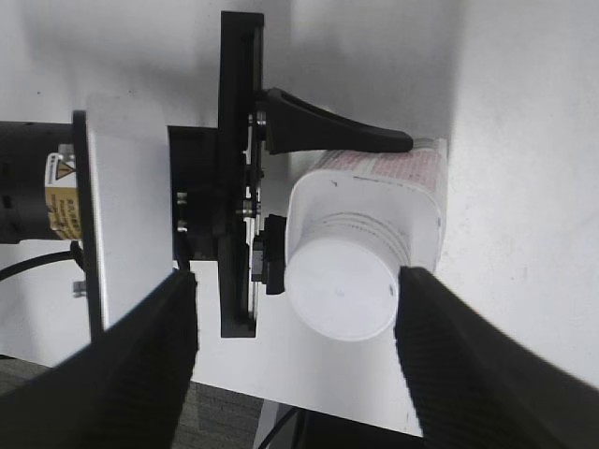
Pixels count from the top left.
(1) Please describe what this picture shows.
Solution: A black robotic gripper is positioned beside a white container with a round white lid, which lies on a pale surface, while two blurred dark shapes appear at the lower edge of the image.
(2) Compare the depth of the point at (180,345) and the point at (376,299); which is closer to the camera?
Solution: point at (180,345)
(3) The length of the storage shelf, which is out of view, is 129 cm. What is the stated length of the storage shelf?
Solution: The stated length of the storage shelf is 129 cm.
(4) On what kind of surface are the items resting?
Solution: A plain, whitish, flat surface.
